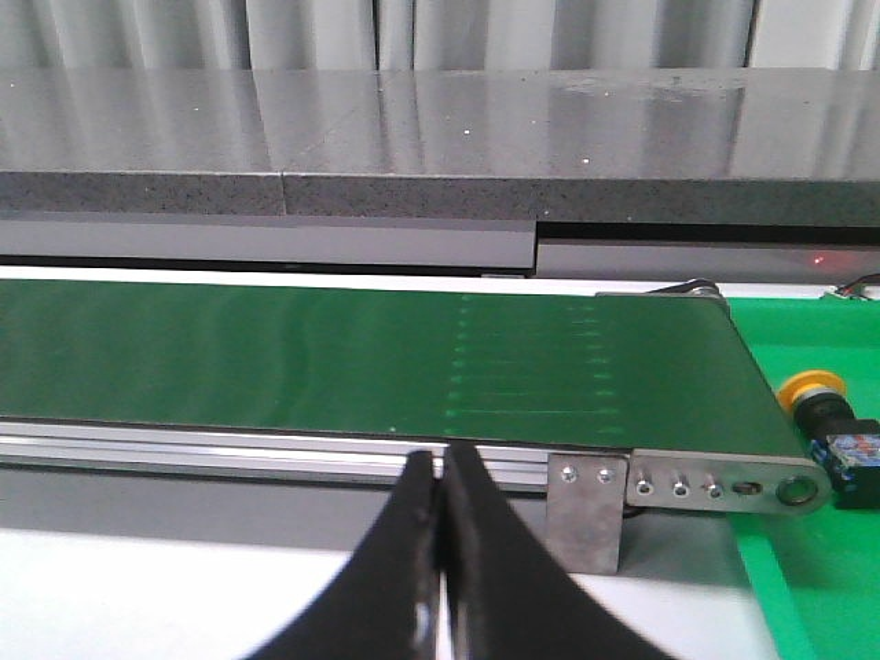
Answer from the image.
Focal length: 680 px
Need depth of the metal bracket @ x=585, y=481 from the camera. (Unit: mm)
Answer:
Roughly 296 millimeters from the viewpoint.
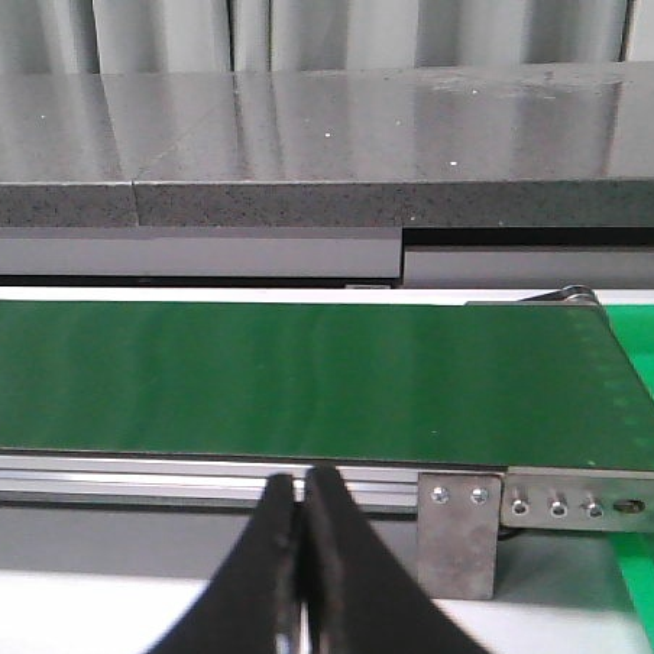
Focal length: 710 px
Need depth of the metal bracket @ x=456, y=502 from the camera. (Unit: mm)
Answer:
Roughly 293 millimeters from the viewpoint.
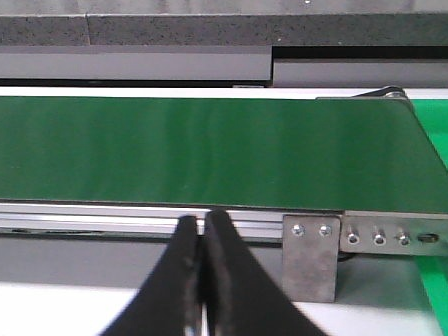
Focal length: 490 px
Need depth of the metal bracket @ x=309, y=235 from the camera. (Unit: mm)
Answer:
Roughly 294 millimeters from the viewpoint.
